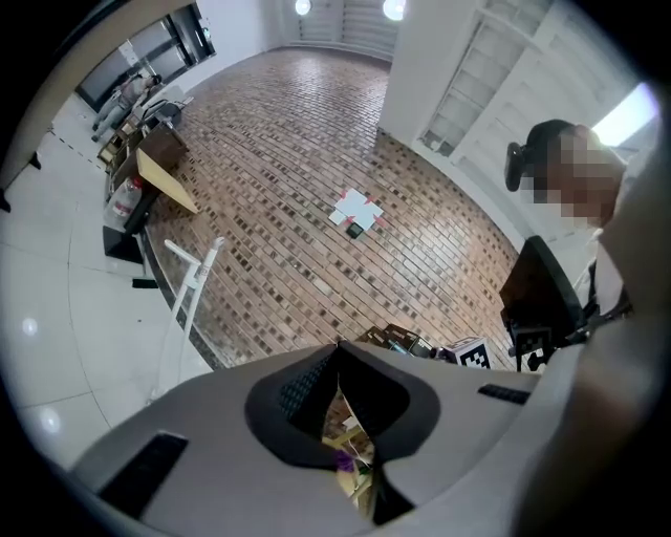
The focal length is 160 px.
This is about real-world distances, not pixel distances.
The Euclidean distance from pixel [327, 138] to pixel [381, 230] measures 994mm.
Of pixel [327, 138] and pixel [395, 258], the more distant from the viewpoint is pixel [327, 138].
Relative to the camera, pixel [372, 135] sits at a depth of 1232mm.
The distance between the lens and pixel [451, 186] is 1151mm.
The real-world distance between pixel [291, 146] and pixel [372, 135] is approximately 757mm.
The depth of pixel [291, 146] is 1186mm.
